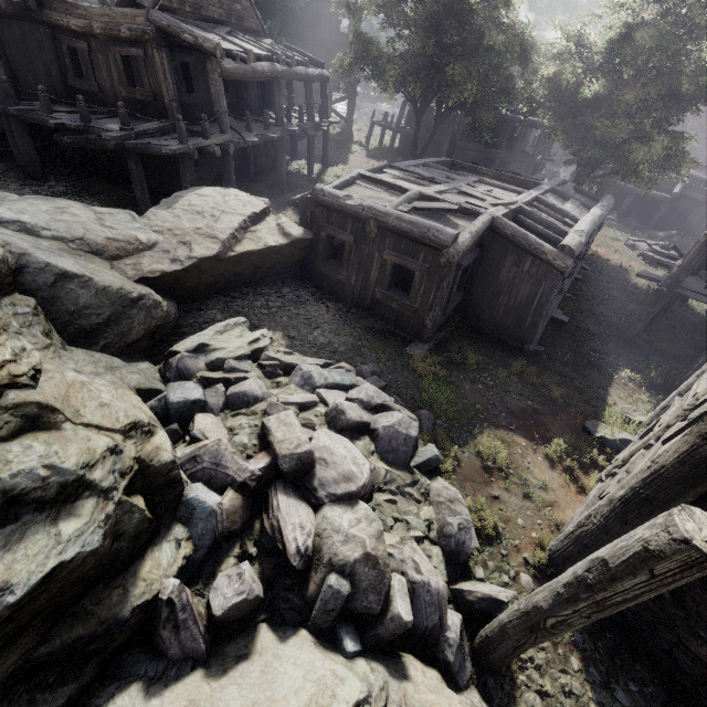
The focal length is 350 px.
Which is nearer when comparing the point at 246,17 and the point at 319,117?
the point at 246,17

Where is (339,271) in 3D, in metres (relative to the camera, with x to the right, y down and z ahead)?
(-0.42, -2.49, 10.70)

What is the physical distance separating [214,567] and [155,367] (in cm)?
442

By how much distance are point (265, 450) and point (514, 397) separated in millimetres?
6646

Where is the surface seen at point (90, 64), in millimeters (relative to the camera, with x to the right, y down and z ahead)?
(-9608, -10534, 12891)

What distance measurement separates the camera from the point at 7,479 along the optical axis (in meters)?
2.71

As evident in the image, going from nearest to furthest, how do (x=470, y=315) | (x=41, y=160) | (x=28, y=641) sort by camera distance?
(x=28, y=641), (x=470, y=315), (x=41, y=160)

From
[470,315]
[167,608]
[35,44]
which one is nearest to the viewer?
[167,608]

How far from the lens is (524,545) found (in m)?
5.99

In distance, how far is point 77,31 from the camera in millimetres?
12375

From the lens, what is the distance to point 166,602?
3.59m

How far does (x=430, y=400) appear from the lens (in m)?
8.11

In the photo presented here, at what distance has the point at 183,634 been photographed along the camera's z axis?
357 cm

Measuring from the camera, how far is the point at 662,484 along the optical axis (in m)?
4.26

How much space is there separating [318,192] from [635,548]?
32.7 feet

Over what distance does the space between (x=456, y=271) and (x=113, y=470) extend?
8.35 m

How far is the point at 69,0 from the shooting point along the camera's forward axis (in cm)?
1208

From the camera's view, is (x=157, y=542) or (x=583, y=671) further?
(x=583, y=671)

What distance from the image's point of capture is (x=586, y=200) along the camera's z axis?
14.9 m

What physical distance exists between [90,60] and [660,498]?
2008cm

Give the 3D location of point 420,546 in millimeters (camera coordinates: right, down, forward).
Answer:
(979, 2825, 5180)

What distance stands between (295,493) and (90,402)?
2708 millimetres

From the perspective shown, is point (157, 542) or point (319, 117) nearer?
point (157, 542)
